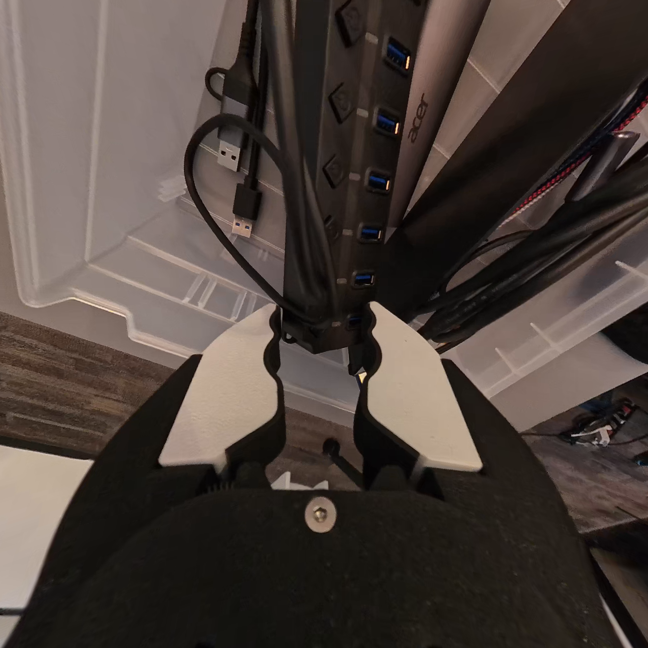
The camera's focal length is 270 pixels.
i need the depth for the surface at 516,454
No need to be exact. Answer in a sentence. From where the picture was taken, the surface at 516,454 is about 0.06 m away.
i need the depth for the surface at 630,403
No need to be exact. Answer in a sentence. From where the picture was taken, the surface at 630,403 is about 1.46 m away.
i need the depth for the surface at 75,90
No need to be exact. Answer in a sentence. From where the picture was taken, the surface at 75,90 is about 0.08 m away.
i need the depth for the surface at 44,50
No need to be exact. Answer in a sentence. From where the picture was taken, the surface at 44,50 is about 0.06 m away.
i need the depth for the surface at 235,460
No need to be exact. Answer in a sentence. From where the picture was taken, the surface at 235,460 is about 0.06 m away.
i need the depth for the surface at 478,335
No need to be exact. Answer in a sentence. From where the picture was taken, the surface at 478,335 is about 0.25 m away.
